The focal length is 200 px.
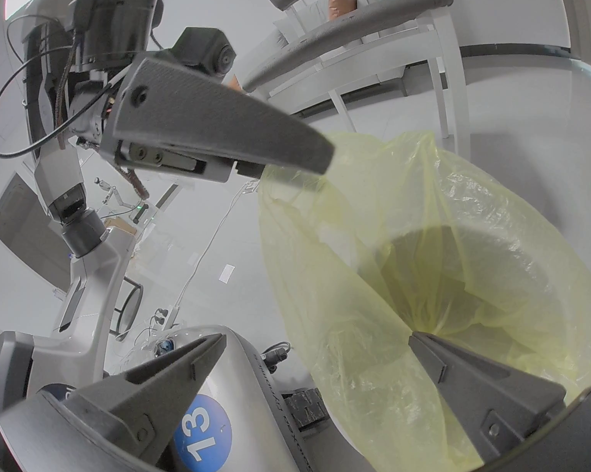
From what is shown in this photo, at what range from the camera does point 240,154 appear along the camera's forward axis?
0.054 m

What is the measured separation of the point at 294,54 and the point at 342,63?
75 mm

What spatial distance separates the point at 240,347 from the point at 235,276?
50.8 centimetres

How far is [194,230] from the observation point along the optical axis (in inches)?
52.00

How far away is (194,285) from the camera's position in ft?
2.889

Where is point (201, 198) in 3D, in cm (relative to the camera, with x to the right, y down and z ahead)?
(-85.8, -33.7, 171.8)

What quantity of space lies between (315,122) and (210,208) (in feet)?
3.168

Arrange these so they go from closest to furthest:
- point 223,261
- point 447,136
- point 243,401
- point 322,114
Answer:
point 243,401 → point 447,136 → point 223,261 → point 322,114

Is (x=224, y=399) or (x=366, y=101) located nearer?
(x=224, y=399)

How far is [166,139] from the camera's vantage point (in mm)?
51

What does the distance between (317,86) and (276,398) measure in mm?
462

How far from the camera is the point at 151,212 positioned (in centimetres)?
315.3

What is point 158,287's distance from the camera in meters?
1.143

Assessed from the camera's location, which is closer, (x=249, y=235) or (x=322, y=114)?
(x=249, y=235)

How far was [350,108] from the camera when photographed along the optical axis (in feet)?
3.736

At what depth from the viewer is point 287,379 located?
15.65 inches

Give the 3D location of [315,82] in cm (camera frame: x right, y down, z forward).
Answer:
(2.8, -25.5, 28.0)

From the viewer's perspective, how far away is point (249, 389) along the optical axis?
0.634ft

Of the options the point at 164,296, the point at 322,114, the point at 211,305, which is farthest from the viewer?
the point at 322,114

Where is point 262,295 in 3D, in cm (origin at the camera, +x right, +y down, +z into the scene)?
(-10.4, 18.2, 59.9)

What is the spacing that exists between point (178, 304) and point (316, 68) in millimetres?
1034

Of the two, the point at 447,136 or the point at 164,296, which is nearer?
the point at 447,136

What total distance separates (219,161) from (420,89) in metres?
1.303
